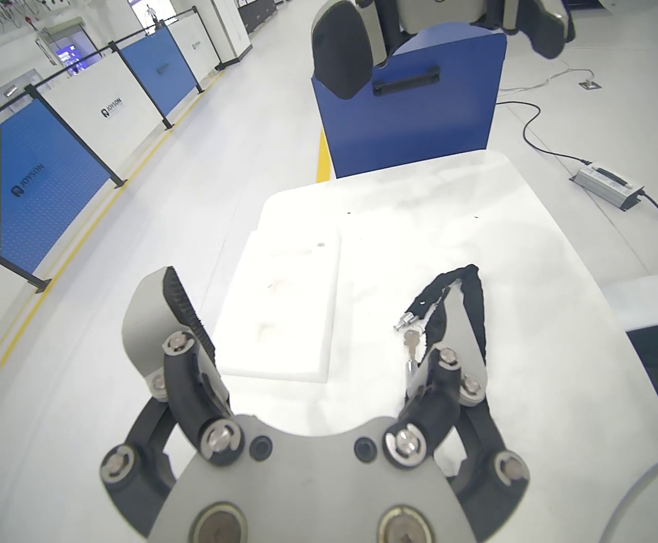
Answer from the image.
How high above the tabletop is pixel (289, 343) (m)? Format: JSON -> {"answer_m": 0.034}
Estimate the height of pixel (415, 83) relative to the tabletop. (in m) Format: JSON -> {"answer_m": 0.165}
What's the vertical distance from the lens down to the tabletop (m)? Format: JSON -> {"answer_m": 0.373}
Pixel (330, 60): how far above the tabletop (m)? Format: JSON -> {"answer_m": 0.330}
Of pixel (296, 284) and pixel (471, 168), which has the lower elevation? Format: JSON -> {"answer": "pixel (471, 168)"}
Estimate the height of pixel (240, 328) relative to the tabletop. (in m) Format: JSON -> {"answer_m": 0.032}
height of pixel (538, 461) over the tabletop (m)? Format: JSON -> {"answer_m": 0.000}
